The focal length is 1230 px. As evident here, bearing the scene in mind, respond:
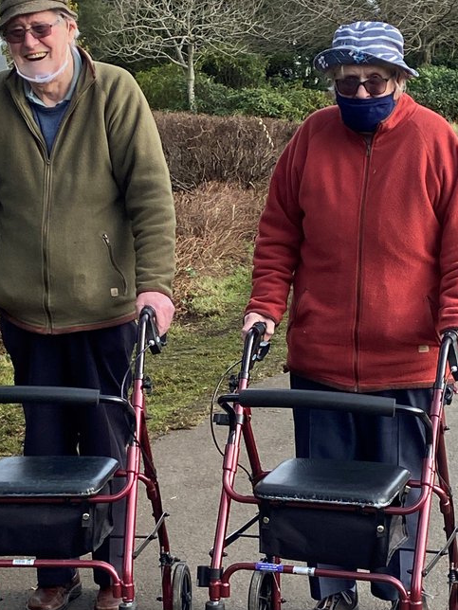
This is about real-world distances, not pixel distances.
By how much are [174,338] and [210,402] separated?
205cm

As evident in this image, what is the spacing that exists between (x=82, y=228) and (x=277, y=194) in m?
0.67

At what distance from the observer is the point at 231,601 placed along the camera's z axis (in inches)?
182

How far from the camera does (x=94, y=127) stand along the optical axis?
4.12 metres

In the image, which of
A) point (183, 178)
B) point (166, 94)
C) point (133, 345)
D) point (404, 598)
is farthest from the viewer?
point (166, 94)

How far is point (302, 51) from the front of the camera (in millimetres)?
39180

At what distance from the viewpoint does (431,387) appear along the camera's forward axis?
13.1ft

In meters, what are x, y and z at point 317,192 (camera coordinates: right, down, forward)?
(0.29, -0.37, 4.03)

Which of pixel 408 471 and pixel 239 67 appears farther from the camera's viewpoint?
pixel 239 67

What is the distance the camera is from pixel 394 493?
11.8ft

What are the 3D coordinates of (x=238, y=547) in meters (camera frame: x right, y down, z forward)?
(0.04, 1.03, 5.17)

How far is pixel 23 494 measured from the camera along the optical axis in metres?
3.64

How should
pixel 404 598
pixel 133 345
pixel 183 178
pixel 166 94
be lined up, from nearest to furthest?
pixel 404 598 → pixel 133 345 → pixel 183 178 → pixel 166 94

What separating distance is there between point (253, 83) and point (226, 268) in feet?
82.1

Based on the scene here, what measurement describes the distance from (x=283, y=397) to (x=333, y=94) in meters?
1.04

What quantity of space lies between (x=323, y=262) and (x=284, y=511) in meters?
0.88

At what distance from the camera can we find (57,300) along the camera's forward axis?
4153 mm

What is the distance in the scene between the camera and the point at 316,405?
3.61 metres

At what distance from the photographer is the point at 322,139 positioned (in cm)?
406

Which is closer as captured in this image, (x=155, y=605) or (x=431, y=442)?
(x=431, y=442)

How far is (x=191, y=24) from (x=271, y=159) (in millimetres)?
20691

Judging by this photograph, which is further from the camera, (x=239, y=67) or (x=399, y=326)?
(x=239, y=67)

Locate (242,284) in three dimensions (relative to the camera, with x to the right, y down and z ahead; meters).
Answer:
(0.12, -0.18, 11.16)
